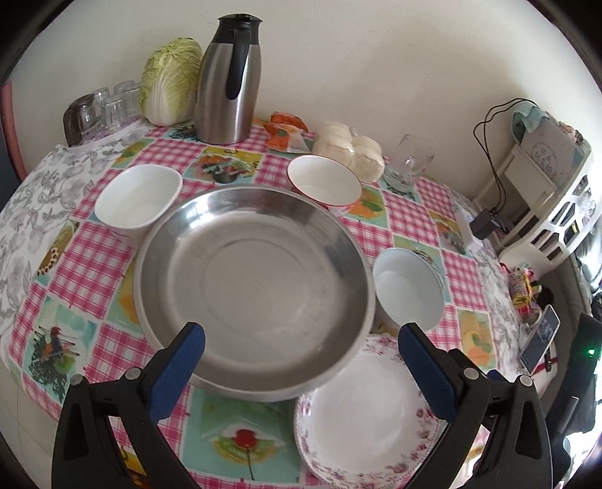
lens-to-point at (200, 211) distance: 244 millimeters
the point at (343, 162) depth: 406 millimeters
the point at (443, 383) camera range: 63 millimeters
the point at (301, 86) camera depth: 460 millimeters
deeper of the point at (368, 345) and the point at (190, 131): the point at (190, 131)
